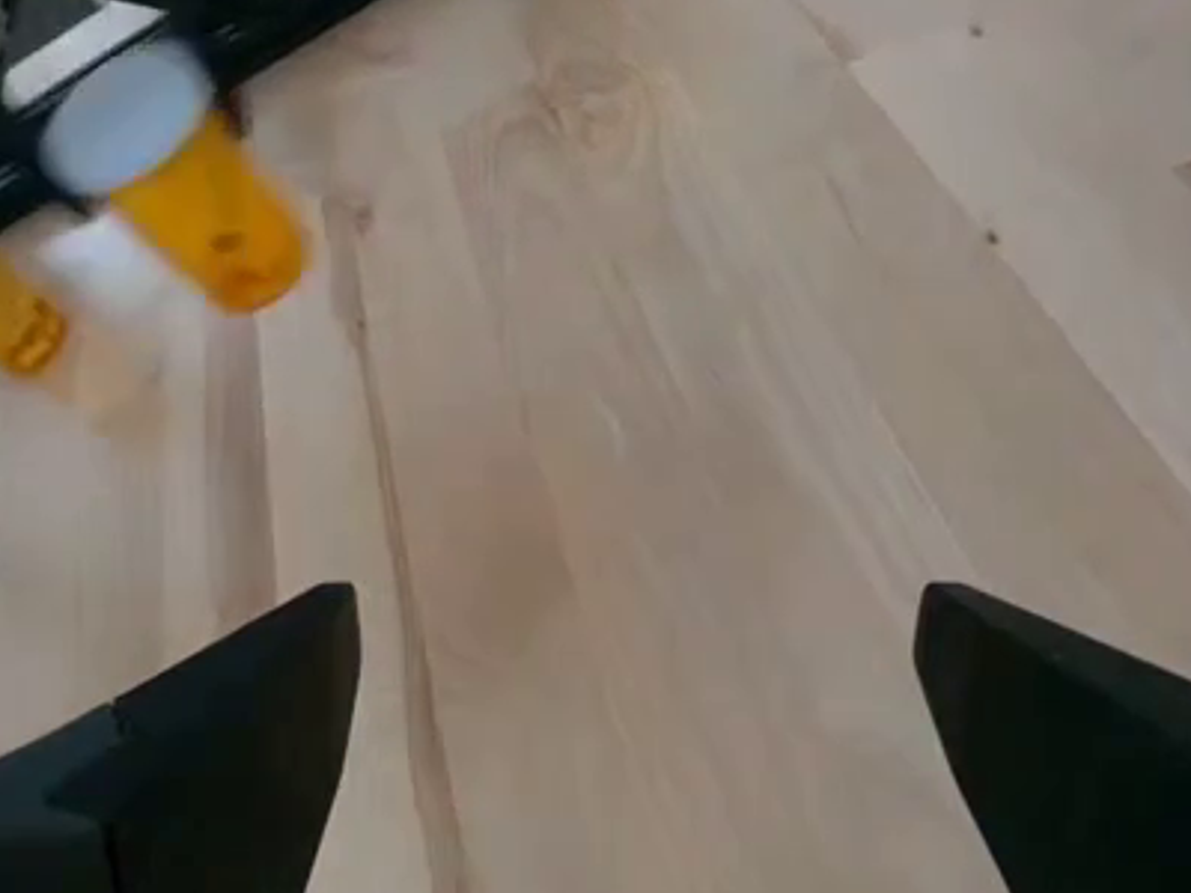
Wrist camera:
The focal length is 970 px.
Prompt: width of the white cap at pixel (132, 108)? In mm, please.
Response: 48 mm

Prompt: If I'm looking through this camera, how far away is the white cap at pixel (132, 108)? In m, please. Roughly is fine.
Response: 0.25 m

